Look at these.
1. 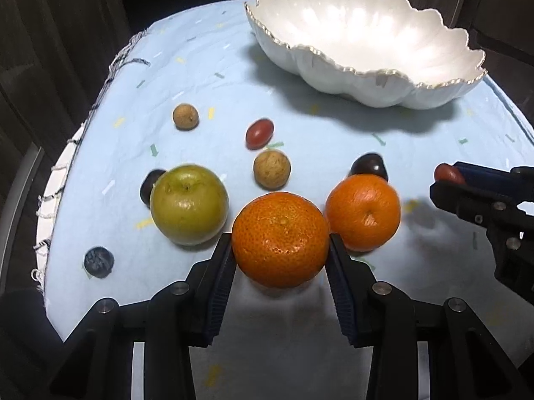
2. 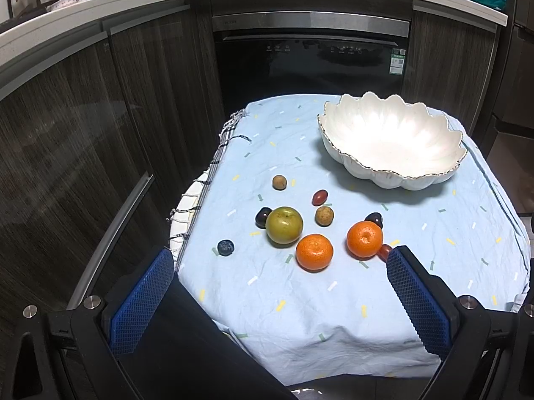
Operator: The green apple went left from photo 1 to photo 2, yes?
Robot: no
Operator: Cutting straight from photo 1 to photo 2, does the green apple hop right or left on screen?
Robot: right
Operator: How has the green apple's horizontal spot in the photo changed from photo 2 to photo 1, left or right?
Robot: left
